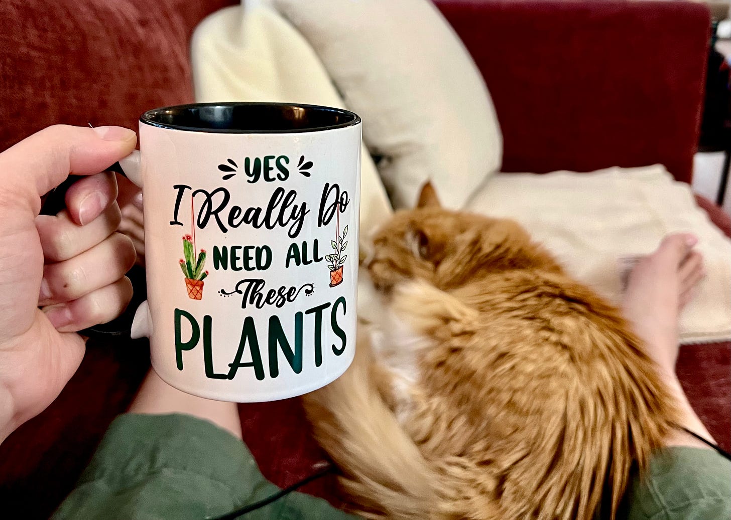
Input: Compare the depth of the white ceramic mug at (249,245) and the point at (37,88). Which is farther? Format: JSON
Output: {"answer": "point at (37,88)"}
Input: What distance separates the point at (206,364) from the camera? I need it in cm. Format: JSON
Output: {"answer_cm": 27.4}
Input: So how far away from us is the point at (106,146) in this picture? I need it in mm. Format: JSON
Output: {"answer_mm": 291}
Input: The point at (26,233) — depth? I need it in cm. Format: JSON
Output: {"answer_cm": 28.5}
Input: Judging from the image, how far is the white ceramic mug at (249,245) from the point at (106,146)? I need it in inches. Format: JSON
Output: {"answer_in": 3.1}
